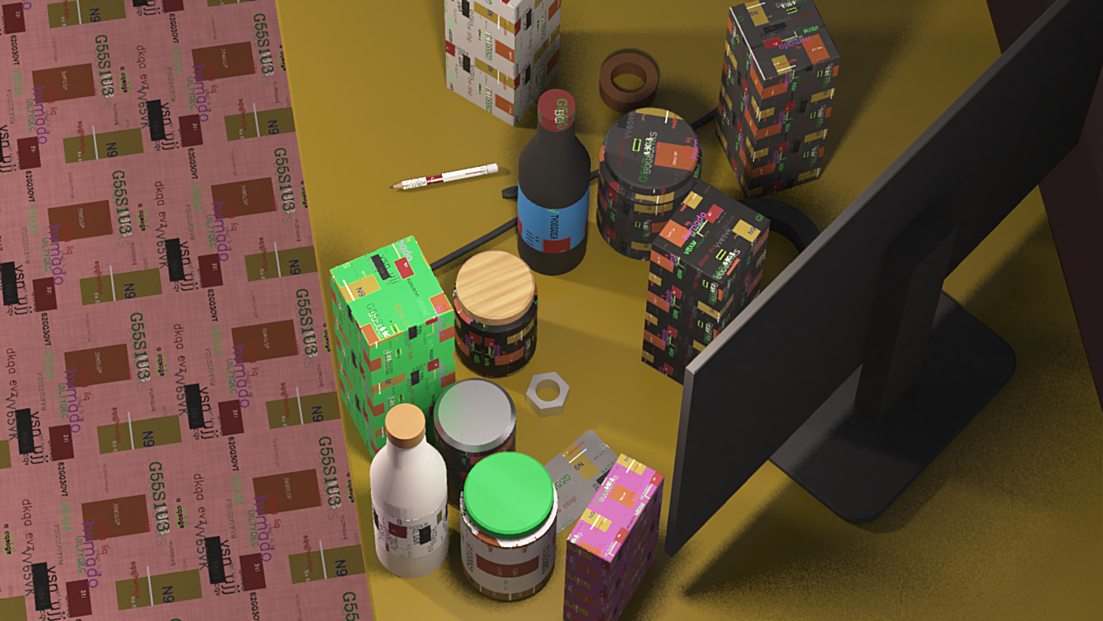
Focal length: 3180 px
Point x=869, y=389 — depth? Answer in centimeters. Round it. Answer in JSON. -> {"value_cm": 262}
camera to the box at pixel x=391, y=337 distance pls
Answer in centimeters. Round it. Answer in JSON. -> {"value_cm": 245}
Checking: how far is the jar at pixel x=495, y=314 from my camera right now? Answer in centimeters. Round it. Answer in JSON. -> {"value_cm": 260}
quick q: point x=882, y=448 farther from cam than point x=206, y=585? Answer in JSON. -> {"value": false}
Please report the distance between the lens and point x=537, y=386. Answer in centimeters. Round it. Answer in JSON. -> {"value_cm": 267}
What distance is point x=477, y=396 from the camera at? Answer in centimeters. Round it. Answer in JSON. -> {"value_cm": 254}
